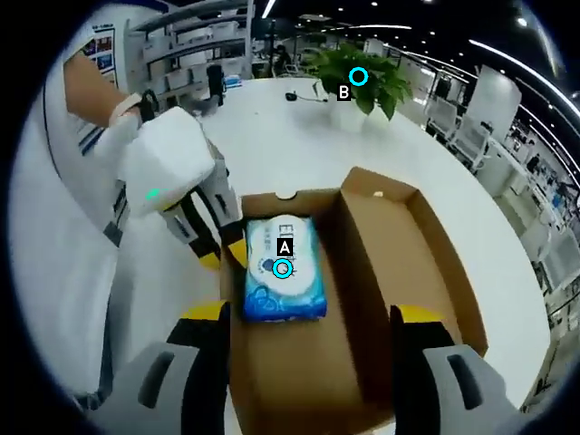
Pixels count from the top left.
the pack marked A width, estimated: 8.7 centimeters
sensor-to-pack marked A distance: 21.3 centimeters
